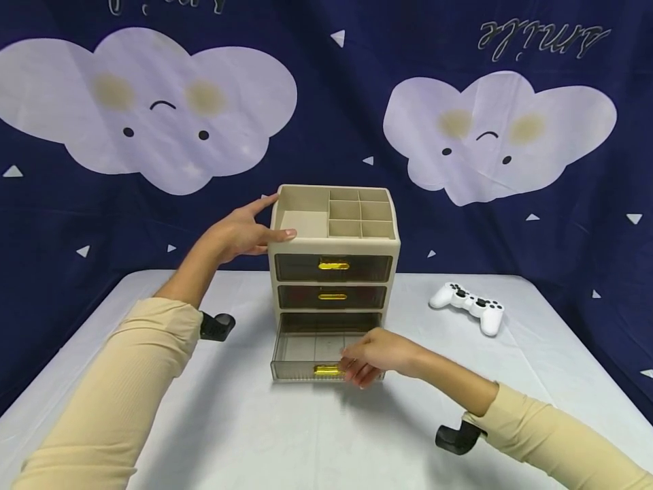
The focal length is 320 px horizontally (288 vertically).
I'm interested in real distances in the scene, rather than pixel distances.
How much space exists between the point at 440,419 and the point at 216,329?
38.8cm

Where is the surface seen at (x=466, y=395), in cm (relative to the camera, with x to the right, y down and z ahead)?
(16.3, 19.5, 36.0)

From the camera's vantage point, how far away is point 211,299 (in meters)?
0.721

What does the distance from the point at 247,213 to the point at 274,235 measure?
52 millimetres

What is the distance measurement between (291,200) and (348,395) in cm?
39.4

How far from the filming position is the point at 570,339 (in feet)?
2.085

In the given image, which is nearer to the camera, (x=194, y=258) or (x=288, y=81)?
(x=194, y=258)

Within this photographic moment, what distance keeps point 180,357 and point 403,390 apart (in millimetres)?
384

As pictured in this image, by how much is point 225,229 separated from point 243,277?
378 millimetres

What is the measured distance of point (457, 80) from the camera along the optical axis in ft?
1.743

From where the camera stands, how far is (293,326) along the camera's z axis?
0.631m

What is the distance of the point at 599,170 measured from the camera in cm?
57.2

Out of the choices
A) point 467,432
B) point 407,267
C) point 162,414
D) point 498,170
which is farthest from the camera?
point 407,267

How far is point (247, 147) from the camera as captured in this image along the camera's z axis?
61.5cm

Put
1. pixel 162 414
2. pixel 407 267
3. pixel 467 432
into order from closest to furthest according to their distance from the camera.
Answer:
1. pixel 467 432
2. pixel 162 414
3. pixel 407 267

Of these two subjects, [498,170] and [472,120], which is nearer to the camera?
[472,120]

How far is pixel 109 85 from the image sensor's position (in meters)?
0.557

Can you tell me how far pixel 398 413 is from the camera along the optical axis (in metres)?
0.507

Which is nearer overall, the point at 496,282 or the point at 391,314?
the point at 391,314

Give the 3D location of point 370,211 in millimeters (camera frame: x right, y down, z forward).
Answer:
(76, -65, 549)

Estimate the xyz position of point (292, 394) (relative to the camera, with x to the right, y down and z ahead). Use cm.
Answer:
(-5.5, 27.3, 53.4)

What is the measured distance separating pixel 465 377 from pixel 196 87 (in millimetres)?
627

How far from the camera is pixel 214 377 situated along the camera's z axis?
0.554 meters
